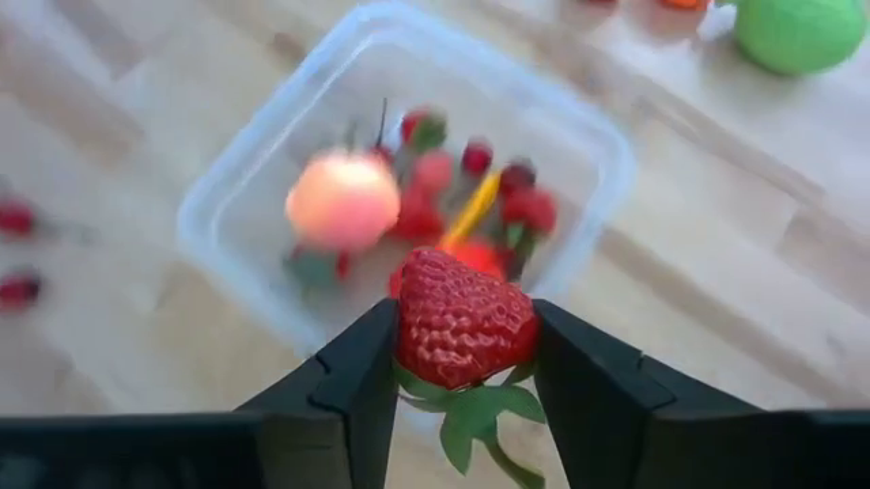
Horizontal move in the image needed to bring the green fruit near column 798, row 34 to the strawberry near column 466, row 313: left.
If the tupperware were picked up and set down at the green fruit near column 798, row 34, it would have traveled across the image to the right.
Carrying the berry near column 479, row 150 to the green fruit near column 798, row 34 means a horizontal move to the right in the frame.
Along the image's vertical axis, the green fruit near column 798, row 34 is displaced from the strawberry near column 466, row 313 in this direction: up.
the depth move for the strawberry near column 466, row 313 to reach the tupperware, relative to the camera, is farther
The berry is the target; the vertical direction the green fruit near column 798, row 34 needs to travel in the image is down.
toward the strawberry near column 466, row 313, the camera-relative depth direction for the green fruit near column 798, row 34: closer
